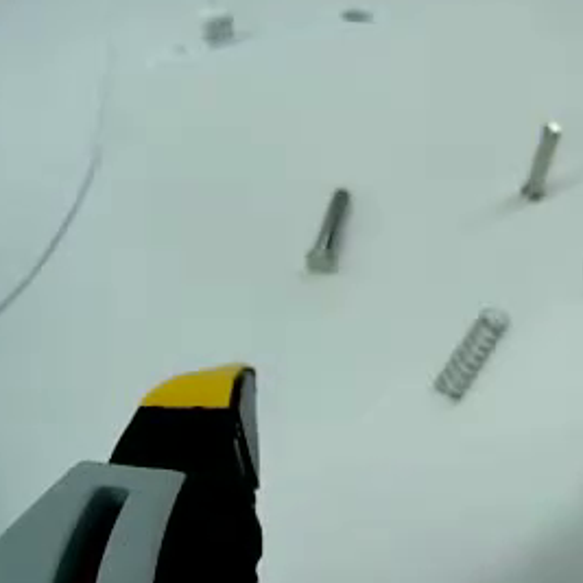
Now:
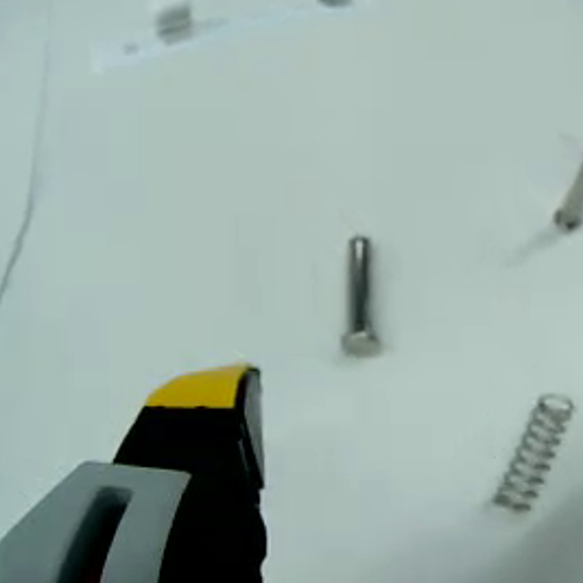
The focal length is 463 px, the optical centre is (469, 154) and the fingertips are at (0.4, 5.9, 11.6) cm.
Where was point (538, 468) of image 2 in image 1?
[471, 366]
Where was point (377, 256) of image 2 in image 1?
[354, 205]
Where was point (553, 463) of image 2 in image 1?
[487, 366]
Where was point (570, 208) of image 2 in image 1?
[534, 182]
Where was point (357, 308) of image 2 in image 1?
[327, 240]
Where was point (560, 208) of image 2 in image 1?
[526, 183]
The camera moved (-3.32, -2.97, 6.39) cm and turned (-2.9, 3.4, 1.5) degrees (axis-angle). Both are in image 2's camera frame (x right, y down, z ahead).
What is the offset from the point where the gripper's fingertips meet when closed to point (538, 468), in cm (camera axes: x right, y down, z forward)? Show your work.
Same point in image 1: (471, 366)
Lens distortion: too large to triangulate
Depth by eye ≈ 15.5 cm
Right of the camera ≈ 2.8 cm
Down from the camera ≈ 12.7 cm
From the fingertips = (right, down, depth) - fingertips = (2.8, 12.7, 15.5) - (0.4, 5.9, 11.6) = (2.4, 6.8, 3.9) cm
Between the fingers? no
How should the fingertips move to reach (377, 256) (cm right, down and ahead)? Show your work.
Same point in image 1: (354, 205)
Lens distortion: small
Corrected for the turn = (354, 205) rotated by (2.9, -3.4, -1.5) degrees = (326, 185)
Shift in y = 185 - 256 = -71 px
Pixels from centre = 185 - 154 = 31 px
Depth = (focal length · move down - pixels from centre · move ahead) / shift = (463 · (-2.97) - 31 · 6.39) / (-71) = (-1375.11 - 198.09) / (-71) = -1573.2 / (-71) = 22.2 cm
Right of the camera ≈ -4.5 cm
Down from the camera ≈ 5.1 cm
From the fingertips = (right, down, depth) - fingertips = (-4.5, 5.1, 22.2) - (0.4, 5.9, 11.6) = (-4.9, -0.8, 10.6) cm
Between the fingers? no
